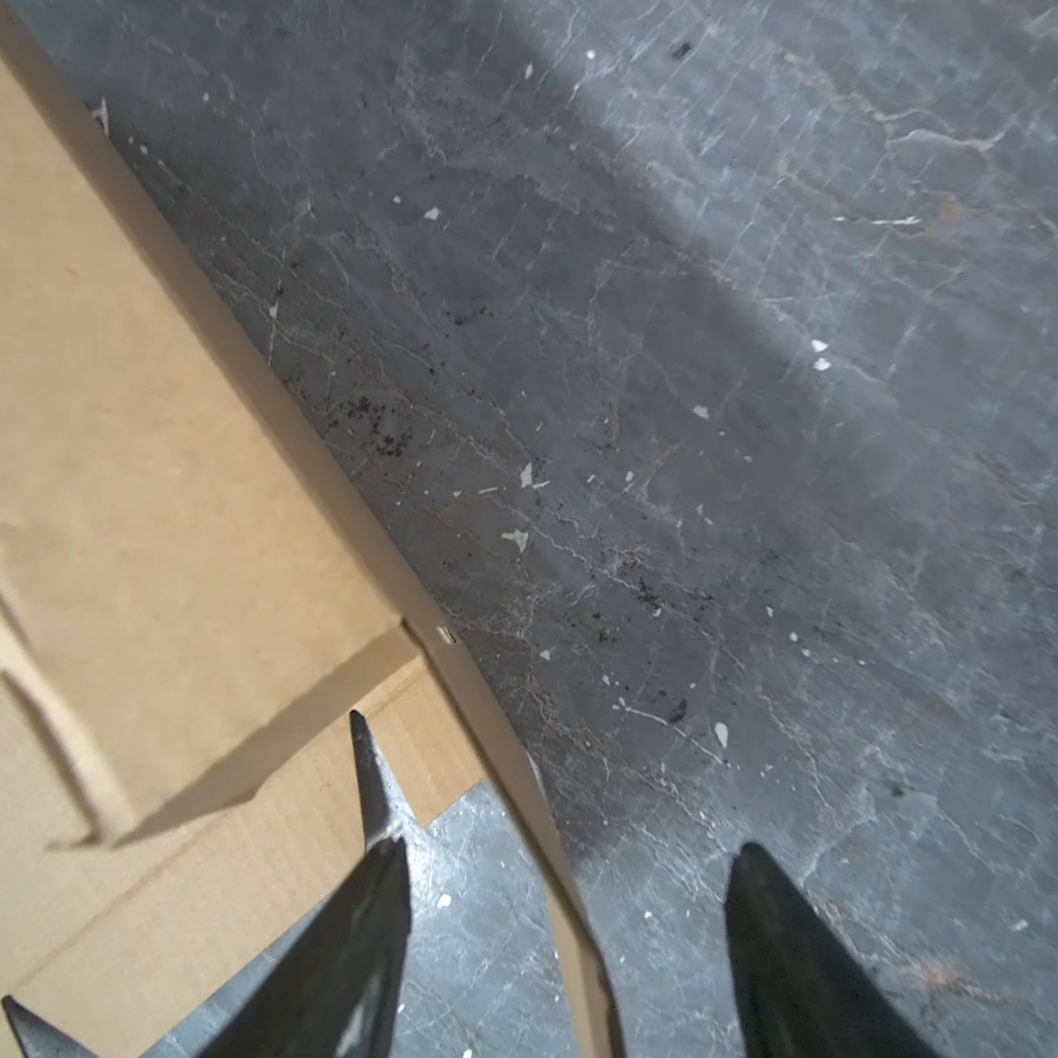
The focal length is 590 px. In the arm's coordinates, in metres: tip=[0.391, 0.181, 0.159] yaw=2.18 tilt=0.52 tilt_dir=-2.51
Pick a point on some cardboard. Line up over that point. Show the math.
Cardboard: pixel (20, 398)
Going straight down, the gripper lands at: (583, 684)
Offset right in the image ≈ -0.078 m
Offset up in the image ≈ 0.067 m
Image right, in the arm's axes = (cos(yaw), sin(yaw)) = (cos(2.18), sin(2.18)) = (-0.572, 0.820)
Image up, in the arm's axes = (-sin(yaw), cos(yaw)) = (-0.820, -0.572)
Move = offset right · image right + offset up · image up = -0.078 · (-0.572, 0.820) + 0.067 · (-0.820, -0.572) = (-0.010, -0.102) m
Goal = tip + move = (0.391, 0.181) + (-0.010, -0.102) = (0.381, 0.079) m
Distance to move = √((-0.010)² + (-0.102)²) = 0.102 m
Lined up already (within 0.02 m)? 0.102 ≥ 0.02, so no
